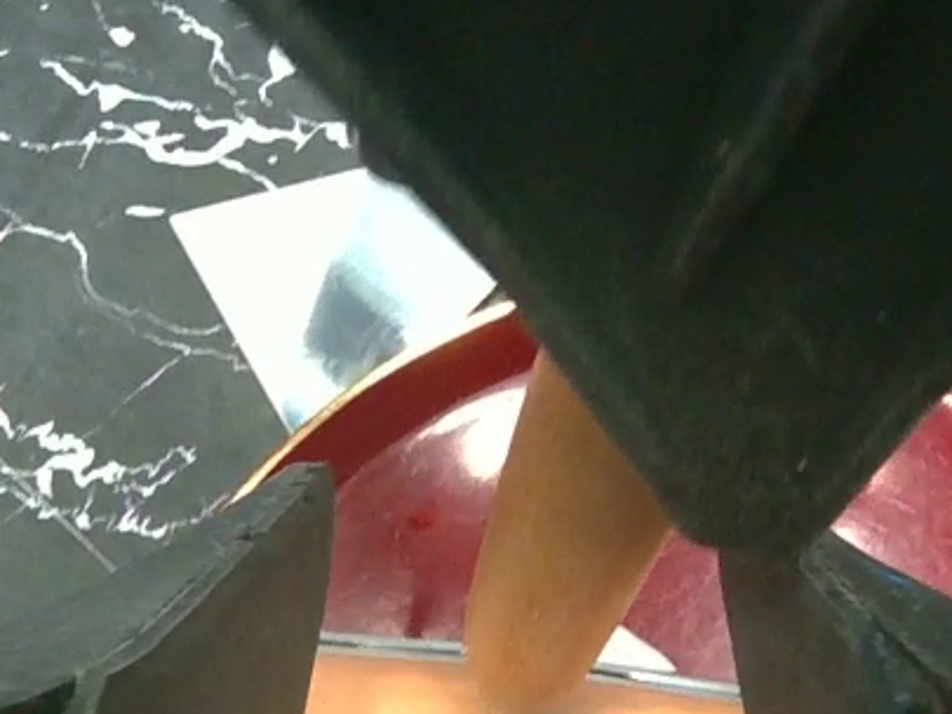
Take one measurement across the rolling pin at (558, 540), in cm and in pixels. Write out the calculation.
Actual size: about 2.2 cm
Edge pixels: (490, 520), (650, 568)
Apparent size = sqrt((650 - 490)^2 + (568 - 520)^2) = 167 px
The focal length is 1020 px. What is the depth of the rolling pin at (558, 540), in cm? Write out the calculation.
Depth = focal length * actual size / apparent size = 1020 * 2.2 / 167 = 13.4 cm
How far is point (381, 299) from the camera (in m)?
0.275
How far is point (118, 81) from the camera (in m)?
0.293
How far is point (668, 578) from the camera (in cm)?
25.2
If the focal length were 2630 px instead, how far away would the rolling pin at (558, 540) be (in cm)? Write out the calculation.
Depth = focal length * actual size / apparent size = 2630 * 2.2 / 167 = 34.6 cm
